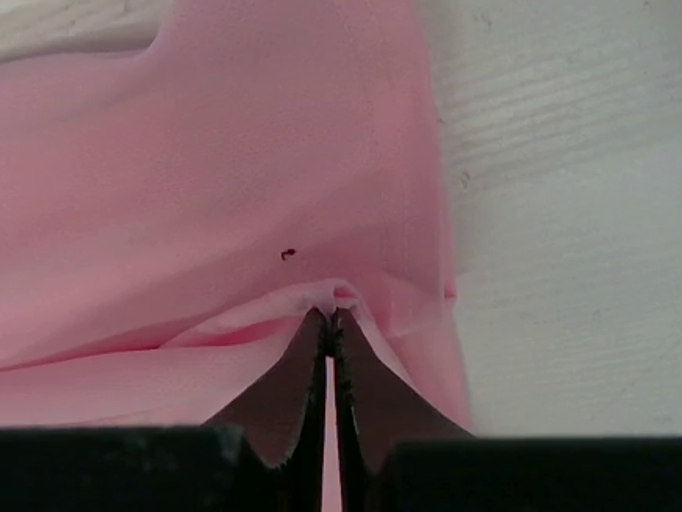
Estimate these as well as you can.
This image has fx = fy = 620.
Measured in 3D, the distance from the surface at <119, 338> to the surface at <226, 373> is 1.3 inches.
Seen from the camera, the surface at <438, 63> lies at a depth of 5.9 inches.
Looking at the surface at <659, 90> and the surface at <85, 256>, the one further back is the surface at <85, 256>.
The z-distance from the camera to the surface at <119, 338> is 7.5 inches.
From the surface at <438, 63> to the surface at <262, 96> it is 1.8 inches.
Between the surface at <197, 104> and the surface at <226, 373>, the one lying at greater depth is the surface at <226, 373>.
